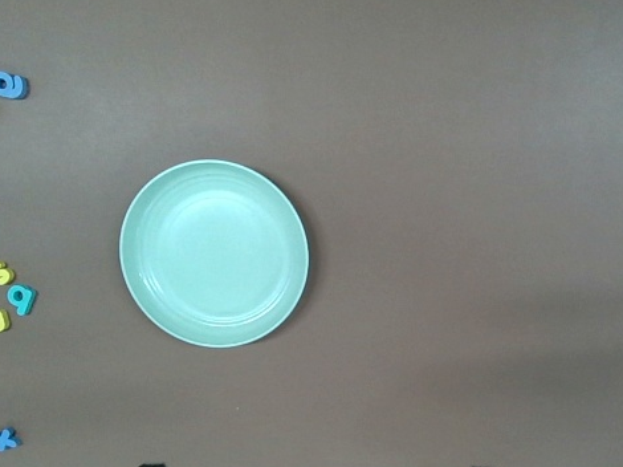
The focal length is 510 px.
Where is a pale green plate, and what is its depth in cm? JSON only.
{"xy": [215, 254], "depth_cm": 55.9}
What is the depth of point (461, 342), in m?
0.58
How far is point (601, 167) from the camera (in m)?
0.55
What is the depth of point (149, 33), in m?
0.52
